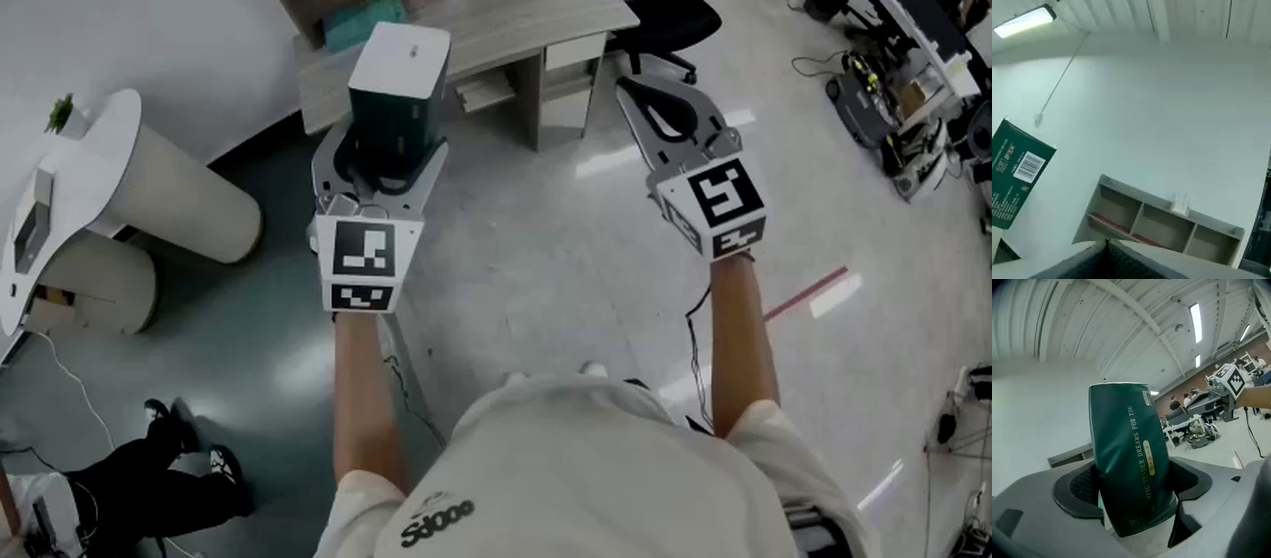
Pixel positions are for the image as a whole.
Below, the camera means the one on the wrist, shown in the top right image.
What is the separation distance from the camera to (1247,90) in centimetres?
119.7

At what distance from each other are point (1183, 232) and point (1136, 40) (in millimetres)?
1799

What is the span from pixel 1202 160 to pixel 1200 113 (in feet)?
1.162

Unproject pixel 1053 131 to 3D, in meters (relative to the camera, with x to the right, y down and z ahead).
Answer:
(-0.742, -0.086, 1.503)

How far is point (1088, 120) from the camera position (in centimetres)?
143.6

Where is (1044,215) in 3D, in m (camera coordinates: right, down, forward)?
(-0.716, 0.623, 1.187)

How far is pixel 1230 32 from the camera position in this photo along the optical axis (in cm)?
139.4

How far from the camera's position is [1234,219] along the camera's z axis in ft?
2.934

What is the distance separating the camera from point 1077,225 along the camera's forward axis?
109.8cm

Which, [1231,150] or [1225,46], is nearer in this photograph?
[1231,150]

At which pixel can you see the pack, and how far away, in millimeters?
[1006,172], 199 millimeters

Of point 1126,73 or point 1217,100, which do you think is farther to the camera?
point 1126,73

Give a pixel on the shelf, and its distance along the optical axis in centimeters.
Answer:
(1160, 225), 97.8 centimeters

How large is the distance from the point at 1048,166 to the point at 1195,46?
5.701ft

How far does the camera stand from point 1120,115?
1.373 m

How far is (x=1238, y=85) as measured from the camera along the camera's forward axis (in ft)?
4.032

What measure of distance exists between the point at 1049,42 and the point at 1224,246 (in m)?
3.107

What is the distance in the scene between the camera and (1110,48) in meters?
1.757

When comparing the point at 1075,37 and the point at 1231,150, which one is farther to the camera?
the point at 1075,37
